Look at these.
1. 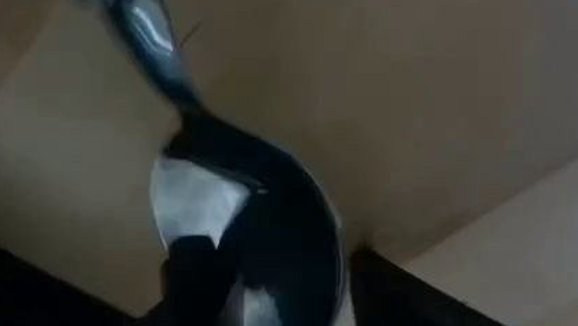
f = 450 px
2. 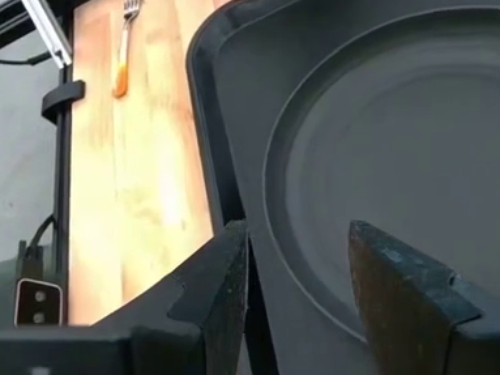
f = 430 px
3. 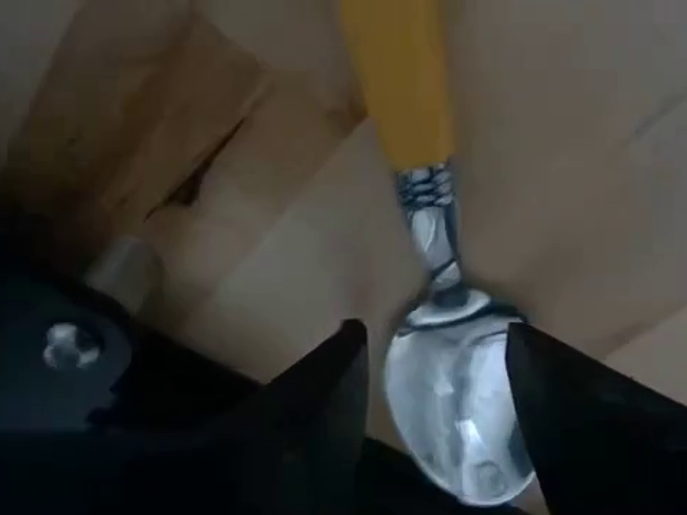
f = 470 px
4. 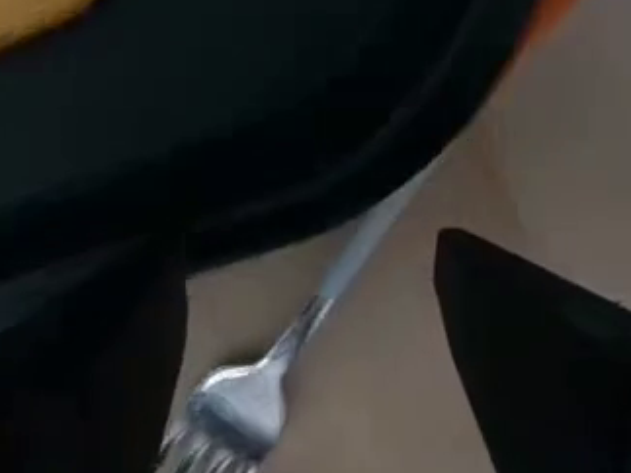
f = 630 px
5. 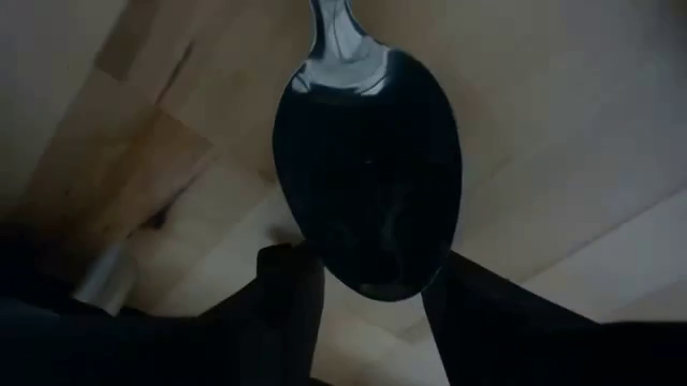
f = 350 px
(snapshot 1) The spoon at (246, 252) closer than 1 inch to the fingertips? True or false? true
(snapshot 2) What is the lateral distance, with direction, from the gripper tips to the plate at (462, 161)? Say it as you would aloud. right by five inches
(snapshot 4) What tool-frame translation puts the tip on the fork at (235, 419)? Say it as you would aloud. left by one inch, down by two inches and forward by one inch
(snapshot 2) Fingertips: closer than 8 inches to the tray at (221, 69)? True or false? false
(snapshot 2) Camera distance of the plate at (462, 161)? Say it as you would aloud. twelve inches
